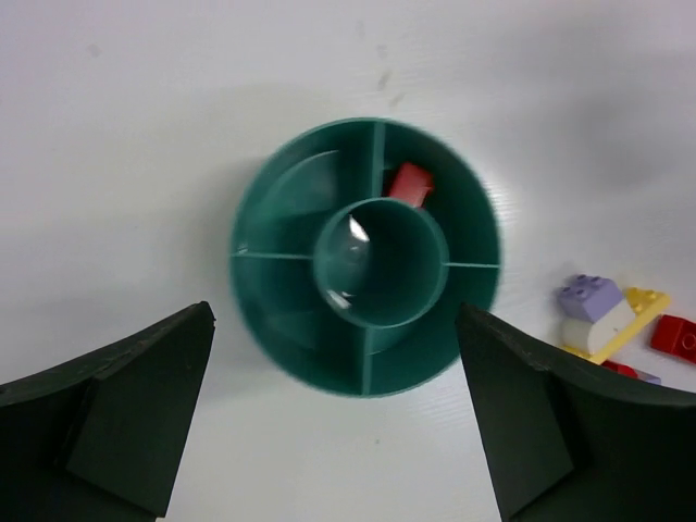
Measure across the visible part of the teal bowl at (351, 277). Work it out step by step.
True span ~ 14.8 cm
Edge pixels: (289, 372), (438, 139)
Span in pixels = sqrt((438 - 289)**2 + (372 - 139)**2) = 277 px
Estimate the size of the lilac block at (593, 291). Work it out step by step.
True span ~ 4.2 cm
Edge pixels: (567, 315), (609, 279)
Span in pixels = sqrt((609 - 567)**2 + (315 - 279)**2) = 55 px
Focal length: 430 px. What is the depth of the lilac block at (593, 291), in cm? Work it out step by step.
Depth = focal length * true span / span in pixels = 430 * 4.2 / 55 = 32.8 cm
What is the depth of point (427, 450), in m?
0.336
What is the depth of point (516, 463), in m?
0.098
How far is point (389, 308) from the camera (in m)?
0.235
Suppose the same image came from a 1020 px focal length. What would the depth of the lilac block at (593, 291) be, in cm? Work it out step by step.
Depth = focal length * true span / span in pixels = 1020 * 4.2 / 55 = 77.9 cm
